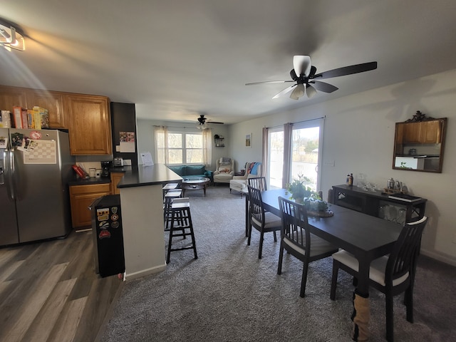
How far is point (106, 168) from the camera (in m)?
3.758
